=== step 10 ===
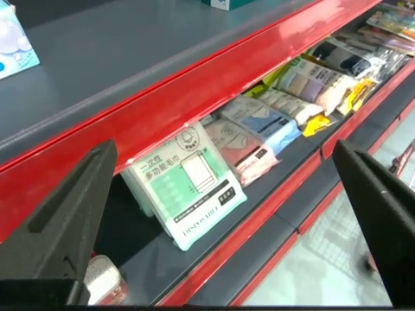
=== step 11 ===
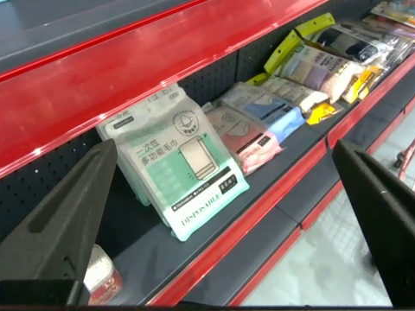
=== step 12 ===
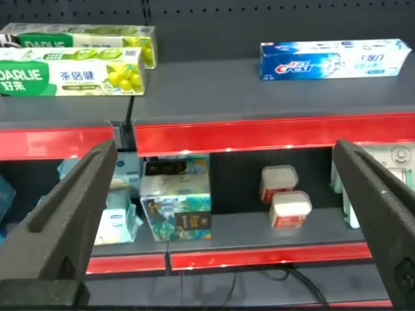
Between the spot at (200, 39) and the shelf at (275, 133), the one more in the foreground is the shelf at (275, 133).
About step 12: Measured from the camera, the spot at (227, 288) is 96.4 cm away.
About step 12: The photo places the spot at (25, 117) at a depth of 34.8 cm.
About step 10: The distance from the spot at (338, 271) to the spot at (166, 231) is 76.4 cm.
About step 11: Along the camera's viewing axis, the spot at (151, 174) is 50.3 cm out.
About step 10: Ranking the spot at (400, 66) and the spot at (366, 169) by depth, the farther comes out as the spot at (400, 66).
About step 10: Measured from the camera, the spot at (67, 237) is 8.3 cm away.
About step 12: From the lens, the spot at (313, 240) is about 67.6 cm away.
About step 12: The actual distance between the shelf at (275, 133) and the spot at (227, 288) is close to 78.4 cm.
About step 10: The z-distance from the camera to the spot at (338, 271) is 101.3 cm.
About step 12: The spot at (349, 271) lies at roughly 100.7 cm from the camera.
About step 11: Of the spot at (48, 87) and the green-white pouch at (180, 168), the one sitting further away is the green-white pouch at (180, 168).
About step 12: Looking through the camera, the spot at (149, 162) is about 58.4 cm away.
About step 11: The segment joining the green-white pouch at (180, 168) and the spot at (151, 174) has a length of 5.3 cm.
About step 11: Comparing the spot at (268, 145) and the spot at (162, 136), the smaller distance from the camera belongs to the spot at (162, 136).
